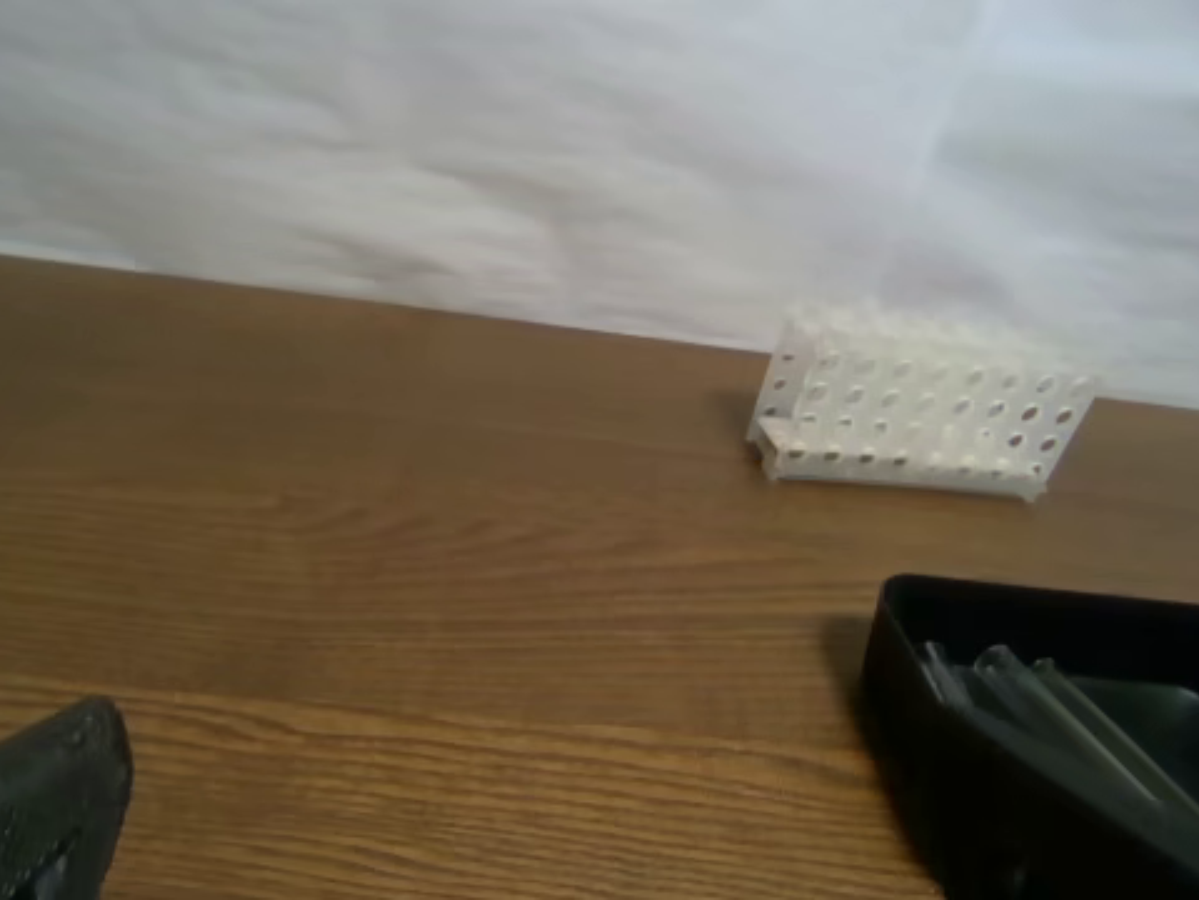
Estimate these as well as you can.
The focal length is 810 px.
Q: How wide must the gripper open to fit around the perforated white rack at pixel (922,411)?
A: Approximately 9.8 centimeters
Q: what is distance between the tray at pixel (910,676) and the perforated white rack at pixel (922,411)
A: Approximately 20.9 centimeters
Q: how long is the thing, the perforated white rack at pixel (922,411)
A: Approximately 18.1 centimeters
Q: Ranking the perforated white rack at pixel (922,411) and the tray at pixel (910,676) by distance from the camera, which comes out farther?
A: The perforated white rack
